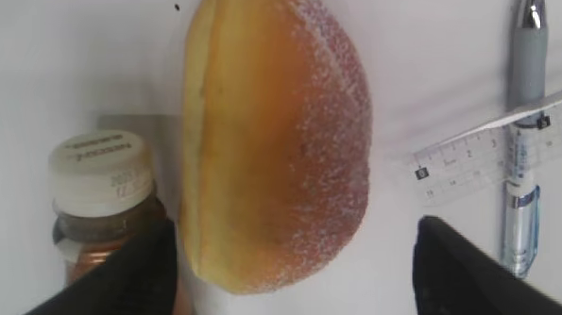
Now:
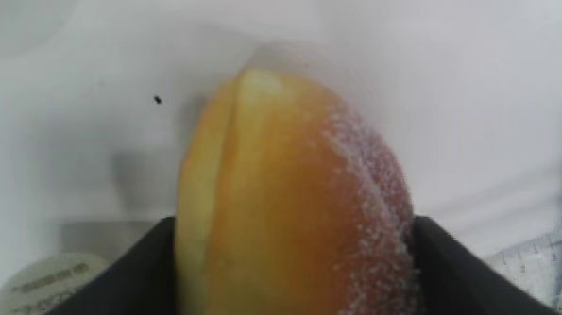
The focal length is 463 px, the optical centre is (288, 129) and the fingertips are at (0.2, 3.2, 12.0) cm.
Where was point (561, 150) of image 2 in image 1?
[497, 57]
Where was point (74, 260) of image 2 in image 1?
[111, 133]
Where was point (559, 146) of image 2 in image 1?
[495, 54]
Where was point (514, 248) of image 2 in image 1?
[460, 136]
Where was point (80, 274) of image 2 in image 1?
[117, 140]
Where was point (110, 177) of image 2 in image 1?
[138, 73]
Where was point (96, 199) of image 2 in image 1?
[126, 93]
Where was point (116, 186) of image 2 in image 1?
[141, 80]
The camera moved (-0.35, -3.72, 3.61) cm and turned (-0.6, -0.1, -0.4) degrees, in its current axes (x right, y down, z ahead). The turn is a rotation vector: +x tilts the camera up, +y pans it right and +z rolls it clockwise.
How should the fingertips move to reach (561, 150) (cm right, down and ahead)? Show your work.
In image 1: (497, 57)
Lens distortion: small
Corrected for the turn = (497, 57) rotated by (0.6, 0.1, 0.4) degrees = (499, 53)
Parallax in y = 53 - 150 = -97 px
Pixels from centre = 53 - 129 = -76 px
Depth = (focal length * move down - pixels from centre * move ahead) / parallax = (463 * (-3.72) - (-76) * 3.61) / (-97) = (-1722.36 - (-274.36)) / (-97) = -1448 / (-97) = 14.9 cm
Right of the camera = (x - centre x) * depth / focal length = (561 - 288) * 14.9 / 463 = 8.8 cm
Down from the camera = (y - centre y) * depth / focal length = (150 - 129) * 14.9 / 463 = 0.7 cm
From the fingertips = (right, down, depth) - fingertips = (8.8, 0.7, 14.9) - (0.2, 3.2, 12.0) = (8.6, -2.5, 2.9) cm
Would closing now pinch that exact spot? no
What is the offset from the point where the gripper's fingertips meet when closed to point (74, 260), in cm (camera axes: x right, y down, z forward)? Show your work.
In image 1: (111, 133)
Lens distortion: small
Corrected for the turn = (111, 133) rotated by (0.6, 0.1, 0.4) degrees = (112, 127)
Parallax in y = 127 - 260 = -133 px
Pixels from centre = 127 - 129 = -2 px
Depth = (focal length * move down - pixels from centre * move ahead) / parallax = (463 * (-3.72) - (-2) * 3.61) / (-133) = (-1722.36 - (-7.22)) / (-133) = -1715.14 / (-133) = 12.9 cm
Right of the camera = (x - centre x) * depth / focal length = (74 - 288) * 12.9 / 463 = -6.0 cm
Down from the camera = (y - centre y) * depth / focal length = (260 - 129) * 12.9 / 463 = 3.6 cm
From the fingertips = (right, down, depth) - fingertips = (-6.0, 3.6, 12.9) - (0.2, 3.2, 12.0) = (-6.2, 0.4, 0.9) cm
Would closing now pinch that exact spot? no
